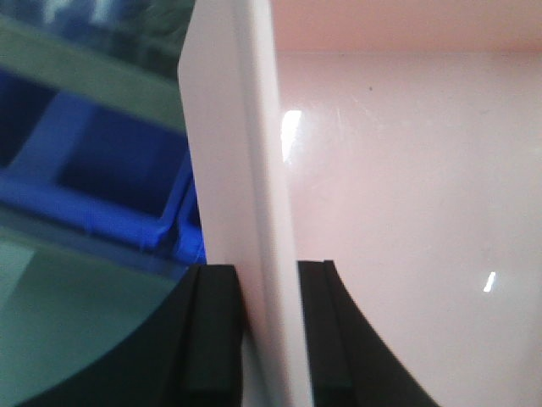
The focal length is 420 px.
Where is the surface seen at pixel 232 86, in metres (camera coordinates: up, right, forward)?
(0.024, -0.007, 0.102)

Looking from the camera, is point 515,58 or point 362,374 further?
point 515,58

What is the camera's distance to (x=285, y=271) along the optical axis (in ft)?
0.258

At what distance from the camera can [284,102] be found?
21.1 centimetres

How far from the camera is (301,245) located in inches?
7.92

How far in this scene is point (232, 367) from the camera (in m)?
0.074

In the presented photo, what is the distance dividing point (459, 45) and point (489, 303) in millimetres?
140

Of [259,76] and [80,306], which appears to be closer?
[259,76]

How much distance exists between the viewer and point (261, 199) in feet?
0.289

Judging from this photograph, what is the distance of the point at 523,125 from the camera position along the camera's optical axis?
0.238m

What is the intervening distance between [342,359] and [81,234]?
75.0cm

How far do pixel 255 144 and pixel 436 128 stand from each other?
17.3 centimetres

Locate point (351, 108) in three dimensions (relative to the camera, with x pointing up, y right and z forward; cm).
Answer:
(4.1, 4.8, 22.5)

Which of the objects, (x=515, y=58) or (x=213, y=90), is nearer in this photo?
(x=213, y=90)

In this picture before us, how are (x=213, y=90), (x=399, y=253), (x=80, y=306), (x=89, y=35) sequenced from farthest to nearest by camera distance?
(x=80, y=306) → (x=89, y=35) → (x=399, y=253) → (x=213, y=90)

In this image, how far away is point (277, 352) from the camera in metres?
0.079

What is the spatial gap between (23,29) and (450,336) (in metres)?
0.376

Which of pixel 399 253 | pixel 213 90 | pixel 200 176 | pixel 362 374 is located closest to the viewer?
pixel 362 374

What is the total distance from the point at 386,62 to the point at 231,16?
15.6 centimetres

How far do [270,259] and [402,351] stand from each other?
15.4 centimetres

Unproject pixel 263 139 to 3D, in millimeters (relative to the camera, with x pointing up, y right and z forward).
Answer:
(9, 0, 85)

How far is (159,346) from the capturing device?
75mm

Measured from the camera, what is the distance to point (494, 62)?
0.773 feet
